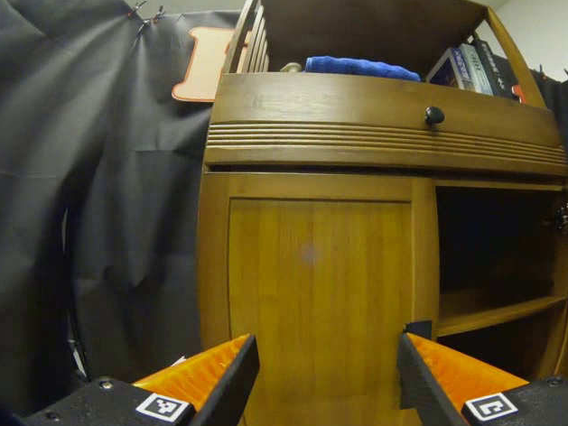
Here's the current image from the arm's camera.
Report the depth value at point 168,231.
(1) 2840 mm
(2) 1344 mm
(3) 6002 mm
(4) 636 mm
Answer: 4
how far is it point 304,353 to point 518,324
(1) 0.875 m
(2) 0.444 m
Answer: 2
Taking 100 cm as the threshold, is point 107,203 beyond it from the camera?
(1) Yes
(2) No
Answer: 2
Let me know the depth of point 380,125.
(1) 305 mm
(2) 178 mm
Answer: 1
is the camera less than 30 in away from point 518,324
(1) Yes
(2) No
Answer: 1
